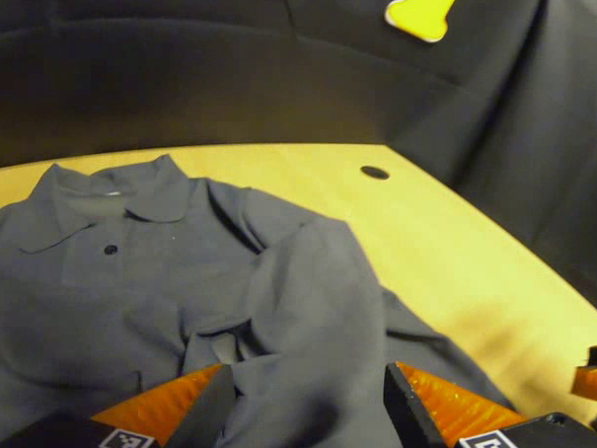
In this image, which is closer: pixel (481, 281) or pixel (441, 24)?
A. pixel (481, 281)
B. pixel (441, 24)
A. pixel (481, 281)
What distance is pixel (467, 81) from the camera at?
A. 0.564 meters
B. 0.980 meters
A. 0.564 meters
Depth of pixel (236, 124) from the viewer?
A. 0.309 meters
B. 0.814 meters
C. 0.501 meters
C. 0.501 meters
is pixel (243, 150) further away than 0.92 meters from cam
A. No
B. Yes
A. No
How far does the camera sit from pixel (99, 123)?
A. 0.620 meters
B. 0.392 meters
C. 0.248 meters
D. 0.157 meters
B. 0.392 meters
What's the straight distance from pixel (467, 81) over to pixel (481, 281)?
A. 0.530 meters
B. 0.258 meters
A. 0.530 meters
